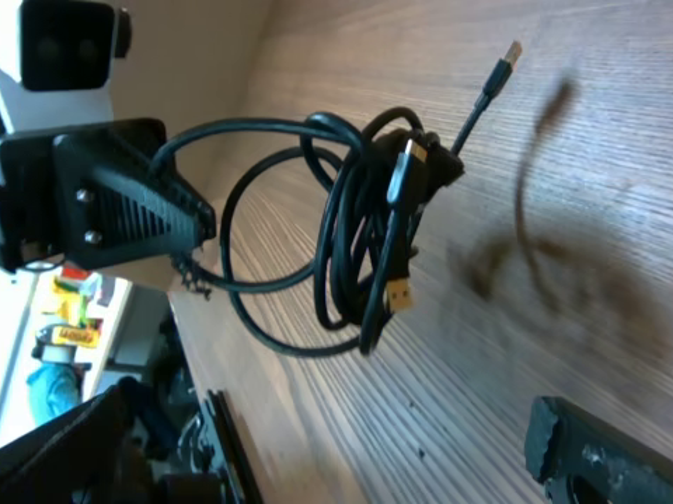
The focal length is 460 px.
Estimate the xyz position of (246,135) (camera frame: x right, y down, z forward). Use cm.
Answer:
(-14.4, -18.7, 72.2)

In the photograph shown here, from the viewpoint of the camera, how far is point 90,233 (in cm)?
21.2

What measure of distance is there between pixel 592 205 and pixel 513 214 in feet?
0.151

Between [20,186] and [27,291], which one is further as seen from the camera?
[27,291]

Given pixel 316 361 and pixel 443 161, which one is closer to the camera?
pixel 443 161

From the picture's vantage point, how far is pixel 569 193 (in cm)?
24.4

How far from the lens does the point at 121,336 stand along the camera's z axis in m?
2.165

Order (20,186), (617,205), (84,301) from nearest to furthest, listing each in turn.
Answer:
1. (20,186)
2. (617,205)
3. (84,301)

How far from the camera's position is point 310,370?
1.350ft

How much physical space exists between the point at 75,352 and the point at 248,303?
184.4cm

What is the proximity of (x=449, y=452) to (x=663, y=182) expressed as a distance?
18.2 centimetres

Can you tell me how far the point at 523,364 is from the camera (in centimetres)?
24.3

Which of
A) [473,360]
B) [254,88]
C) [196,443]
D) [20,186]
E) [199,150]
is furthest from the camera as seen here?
[199,150]

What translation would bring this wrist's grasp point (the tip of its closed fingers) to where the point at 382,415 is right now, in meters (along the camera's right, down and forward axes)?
(0.033, 0.081, 0.227)

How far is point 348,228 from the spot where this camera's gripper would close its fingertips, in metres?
0.102

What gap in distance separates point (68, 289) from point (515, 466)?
229.6 cm

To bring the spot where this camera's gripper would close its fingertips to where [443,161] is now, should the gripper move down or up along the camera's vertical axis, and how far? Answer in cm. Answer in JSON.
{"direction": "up", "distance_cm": 7.6}

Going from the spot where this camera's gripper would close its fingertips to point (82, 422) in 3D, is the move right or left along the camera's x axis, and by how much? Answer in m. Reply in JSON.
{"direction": "left", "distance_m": 0.043}

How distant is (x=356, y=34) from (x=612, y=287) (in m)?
0.395

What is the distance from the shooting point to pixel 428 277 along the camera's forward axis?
316 millimetres

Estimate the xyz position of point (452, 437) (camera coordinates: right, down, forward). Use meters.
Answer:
(0.068, 0.110, 0.269)

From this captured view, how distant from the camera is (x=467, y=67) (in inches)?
13.26

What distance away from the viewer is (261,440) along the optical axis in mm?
454

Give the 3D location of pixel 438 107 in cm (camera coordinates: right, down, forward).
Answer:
(7.9, -11.3, 35.3)

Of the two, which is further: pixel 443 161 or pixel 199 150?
pixel 199 150

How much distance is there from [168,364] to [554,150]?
2.415 meters

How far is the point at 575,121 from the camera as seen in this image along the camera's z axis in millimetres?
253
